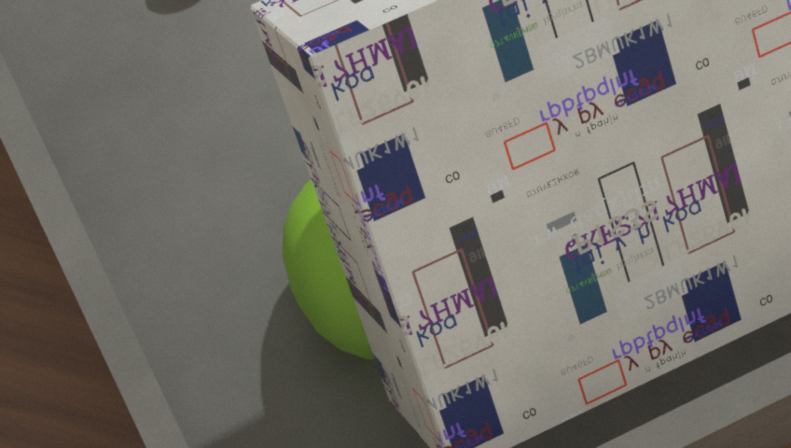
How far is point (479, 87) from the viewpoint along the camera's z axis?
807 mm

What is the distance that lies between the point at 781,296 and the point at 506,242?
0.109 meters

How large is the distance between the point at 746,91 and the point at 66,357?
11.24 inches

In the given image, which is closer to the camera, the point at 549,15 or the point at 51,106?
the point at 549,15

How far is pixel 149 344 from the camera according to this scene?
0.960 meters

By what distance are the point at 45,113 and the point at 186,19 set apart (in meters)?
0.067

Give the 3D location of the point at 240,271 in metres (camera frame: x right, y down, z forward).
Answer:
(-0.059, 0.018, 0.968)

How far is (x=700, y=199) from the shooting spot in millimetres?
850

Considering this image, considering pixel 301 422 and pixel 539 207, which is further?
pixel 301 422

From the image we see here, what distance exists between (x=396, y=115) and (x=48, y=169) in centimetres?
13.2

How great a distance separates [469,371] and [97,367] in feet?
0.599

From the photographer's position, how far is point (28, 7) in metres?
1.000

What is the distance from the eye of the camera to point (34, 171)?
85.7 centimetres

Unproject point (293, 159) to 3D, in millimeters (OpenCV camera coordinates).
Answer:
(-40, -25, 981)

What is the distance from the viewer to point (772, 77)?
2.770 feet

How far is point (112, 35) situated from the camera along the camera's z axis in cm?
99.6

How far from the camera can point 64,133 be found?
38.77 inches

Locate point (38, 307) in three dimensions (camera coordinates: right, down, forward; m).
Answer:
(-0.136, 0.032, 0.968)

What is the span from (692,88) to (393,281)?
0.387ft

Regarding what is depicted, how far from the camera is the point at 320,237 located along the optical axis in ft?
2.952

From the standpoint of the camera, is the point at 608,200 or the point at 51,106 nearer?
the point at 608,200
